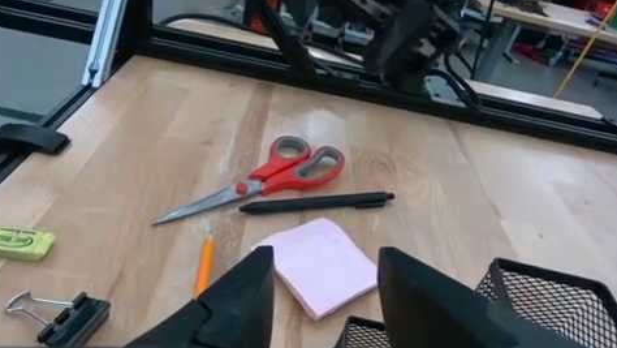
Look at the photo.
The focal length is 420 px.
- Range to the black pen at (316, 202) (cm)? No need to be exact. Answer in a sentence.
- From where the picture was taken, the black pen at (316, 202) is about 35 cm away.
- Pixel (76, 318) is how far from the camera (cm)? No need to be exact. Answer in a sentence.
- Measured from the camera, pixel (76, 318) is 21 cm away.
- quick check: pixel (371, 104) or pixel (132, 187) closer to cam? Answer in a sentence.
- In the comparison between pixel (371, 104) and pixel (132, 187), the closer to the camera is pixel (132, 187).
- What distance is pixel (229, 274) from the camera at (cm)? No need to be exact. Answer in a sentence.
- The camera is separated from pixel (229, 274) by 8 cm.
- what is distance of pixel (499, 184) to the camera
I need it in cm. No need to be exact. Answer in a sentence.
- Seen from the camera, pixel (499, 184) lies at a depth of 46 cm.
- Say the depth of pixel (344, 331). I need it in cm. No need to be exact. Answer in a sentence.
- The depth of pixel (344, 331) is 22 cm.
